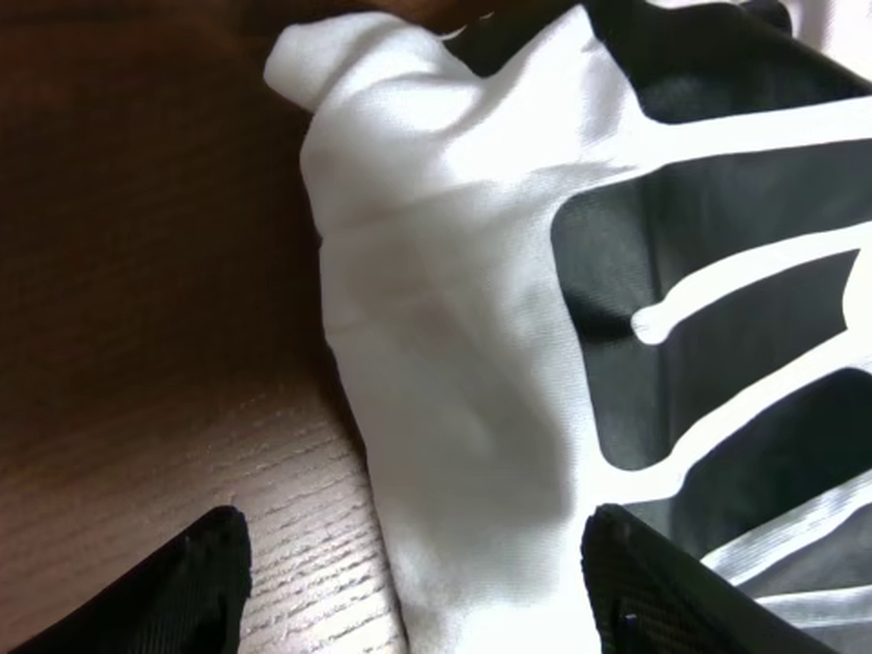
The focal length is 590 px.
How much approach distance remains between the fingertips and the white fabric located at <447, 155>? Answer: about 0.034 m
